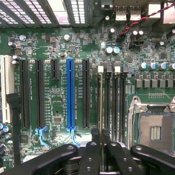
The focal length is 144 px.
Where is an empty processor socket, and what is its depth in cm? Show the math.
Pixel: (155, 131)
Endpoints: (138, 132), (173, 133)
Size in pixels = √((173 − 138)² + (133 − 132)²) = 35 px
Real size ≈ 4.9 cm
Depth = focal length × real size / size in pixels = 144 × 4.9 / 35 = 20.2 cm
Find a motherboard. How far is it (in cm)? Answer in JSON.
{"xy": [62, 47], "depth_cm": 19.1}
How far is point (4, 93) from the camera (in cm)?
18.0
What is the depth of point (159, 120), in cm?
19.6
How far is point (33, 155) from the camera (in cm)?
19.8
